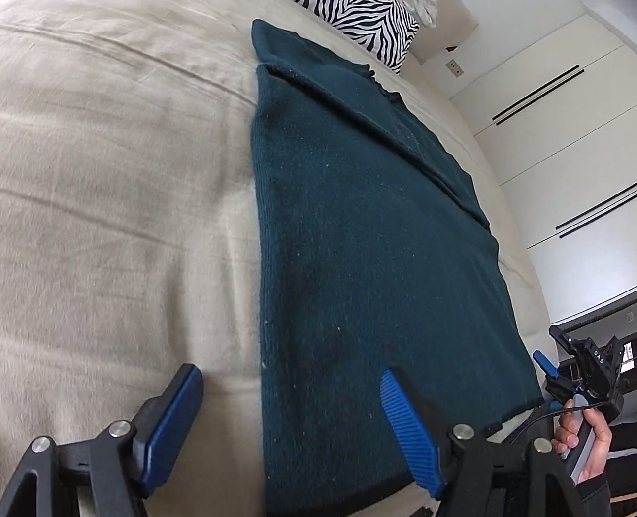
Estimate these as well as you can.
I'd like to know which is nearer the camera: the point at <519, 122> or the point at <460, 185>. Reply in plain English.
The point at <460, 185>, by the look of it.
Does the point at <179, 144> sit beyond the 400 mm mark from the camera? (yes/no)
no
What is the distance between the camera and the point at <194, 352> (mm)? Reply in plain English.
About 111 mm.
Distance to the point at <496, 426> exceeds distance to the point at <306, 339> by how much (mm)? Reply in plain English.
88 mm.
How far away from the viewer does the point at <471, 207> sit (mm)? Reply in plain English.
The point at <471, 207> sits about 479 mm away.
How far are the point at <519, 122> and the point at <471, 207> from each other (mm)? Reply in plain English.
approx 2008 mm
